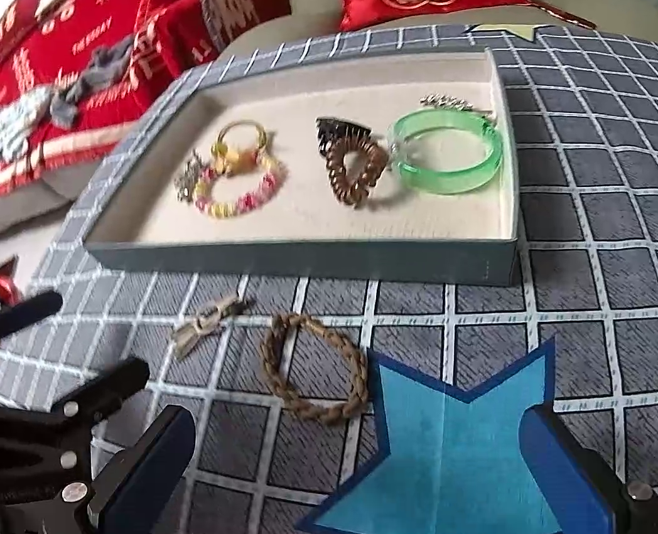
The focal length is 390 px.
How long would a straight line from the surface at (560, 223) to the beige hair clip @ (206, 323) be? 208 mm
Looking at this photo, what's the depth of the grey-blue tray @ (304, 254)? 192 mm
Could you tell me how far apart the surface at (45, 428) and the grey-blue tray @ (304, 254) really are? 147 mm
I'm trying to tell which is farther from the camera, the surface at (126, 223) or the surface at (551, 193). the surface at (126, 223)
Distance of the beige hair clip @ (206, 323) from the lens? 213 mm
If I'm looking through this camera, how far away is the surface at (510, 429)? 136 mm
